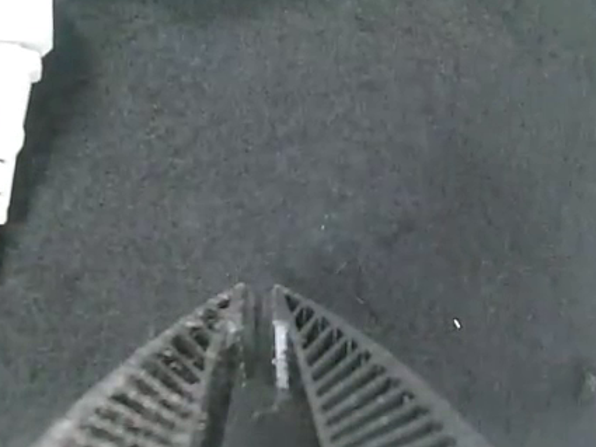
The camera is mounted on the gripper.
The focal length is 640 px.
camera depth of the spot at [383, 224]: 0.18 meters.
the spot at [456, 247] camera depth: 0.19 meters.
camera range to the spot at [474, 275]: 0.19 meters.
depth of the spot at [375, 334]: 0.17 meters.
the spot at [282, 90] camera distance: 0.17 meters.
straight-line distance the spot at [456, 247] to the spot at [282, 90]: 0.07 meters.
